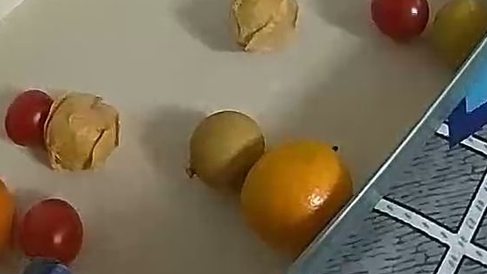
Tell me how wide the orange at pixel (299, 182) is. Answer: 3.5 cm
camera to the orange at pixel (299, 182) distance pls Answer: 15.7 cm
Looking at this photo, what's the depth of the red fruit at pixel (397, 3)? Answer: 20.8 cm
